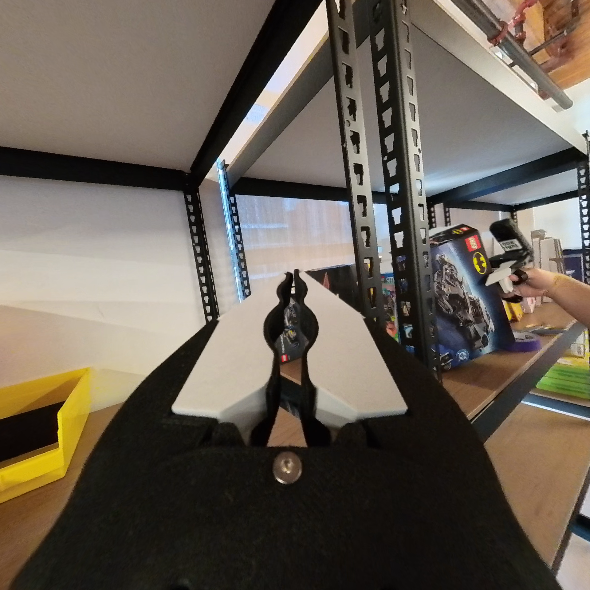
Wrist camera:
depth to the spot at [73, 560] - 0.039 m.
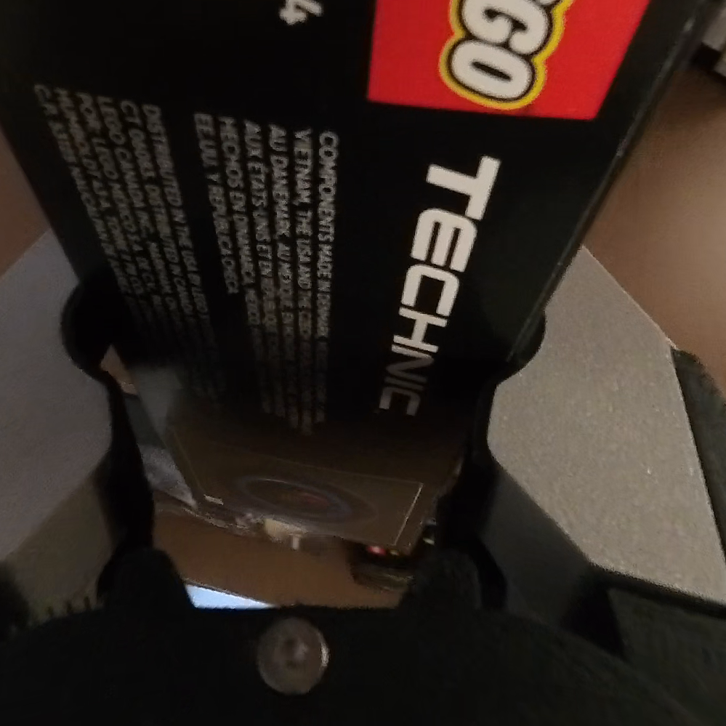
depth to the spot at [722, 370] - 0.237 m.
